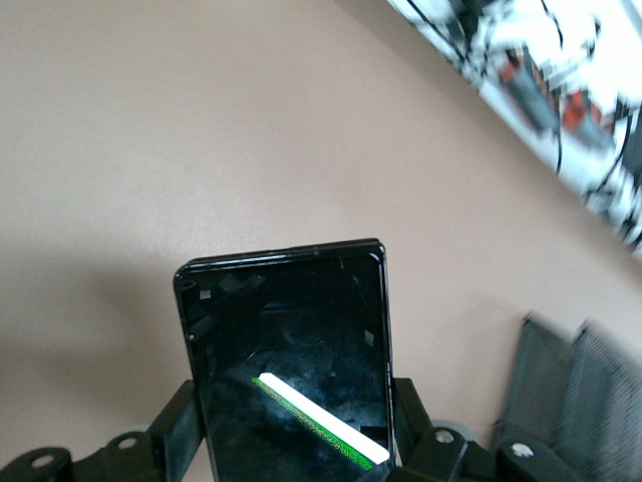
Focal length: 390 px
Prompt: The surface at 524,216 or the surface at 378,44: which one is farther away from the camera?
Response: the surface at 524,216

